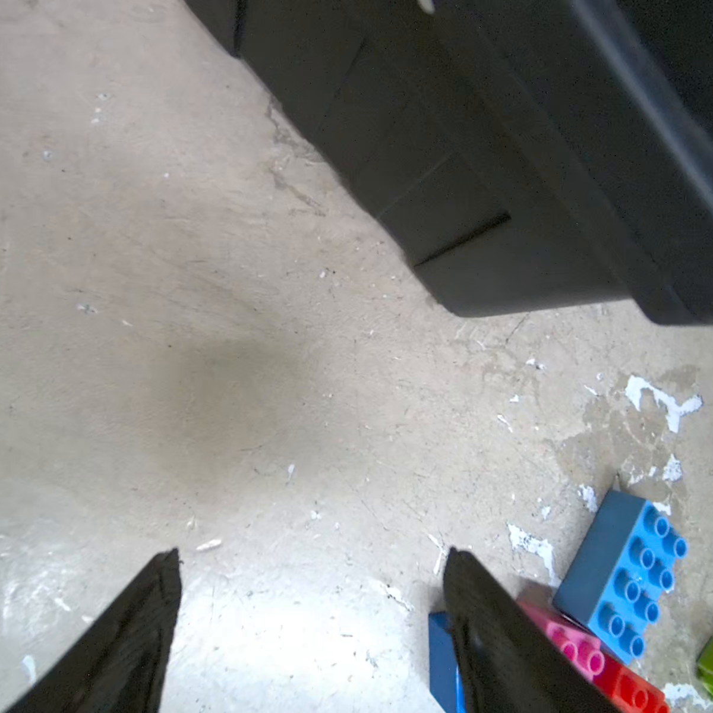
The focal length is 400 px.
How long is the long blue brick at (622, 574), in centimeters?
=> 6.2 cm.
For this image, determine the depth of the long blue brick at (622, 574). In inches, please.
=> 7.2 in.
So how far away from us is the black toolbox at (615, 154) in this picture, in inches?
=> 3.0 in.
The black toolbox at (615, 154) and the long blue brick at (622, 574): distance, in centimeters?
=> 18.7 cm.
